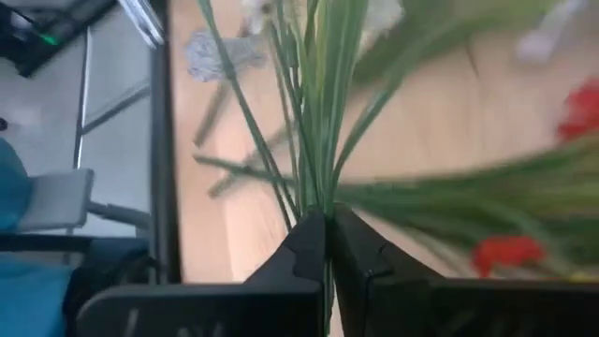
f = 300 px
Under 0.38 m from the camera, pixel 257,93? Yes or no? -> Yes.
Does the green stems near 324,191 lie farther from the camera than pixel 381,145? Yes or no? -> No.
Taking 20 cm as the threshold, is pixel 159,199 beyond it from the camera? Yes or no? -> Yes.
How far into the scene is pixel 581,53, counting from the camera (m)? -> ~0.145 m.
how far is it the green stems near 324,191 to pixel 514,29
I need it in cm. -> ~14.5 cm.
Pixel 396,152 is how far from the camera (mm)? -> ~173 mm.
